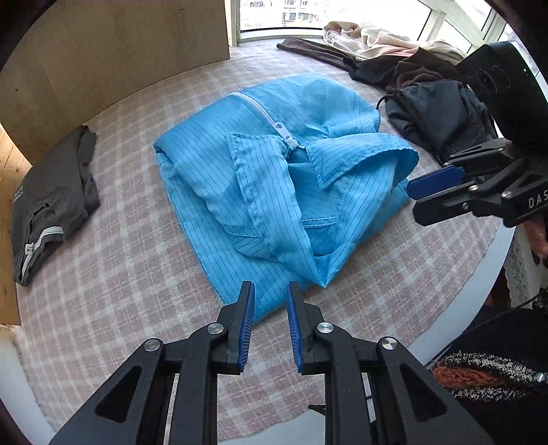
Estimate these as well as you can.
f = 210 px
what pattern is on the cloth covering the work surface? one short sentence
The cloth has a pale checked pattern.
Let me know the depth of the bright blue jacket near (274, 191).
17 centimetres
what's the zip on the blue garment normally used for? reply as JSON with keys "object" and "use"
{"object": "zip", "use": "fastening and unfastening an opening"}
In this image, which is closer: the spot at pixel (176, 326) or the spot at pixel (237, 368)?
the spot at pixel (237, 368)
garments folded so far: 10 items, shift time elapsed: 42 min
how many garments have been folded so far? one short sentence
10 items have been folded so far.
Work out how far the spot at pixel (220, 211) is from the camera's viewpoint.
18 centimetres
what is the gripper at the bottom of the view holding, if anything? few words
nothing, jaws are open
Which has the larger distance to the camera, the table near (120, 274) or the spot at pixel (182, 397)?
the table near (120, 274)
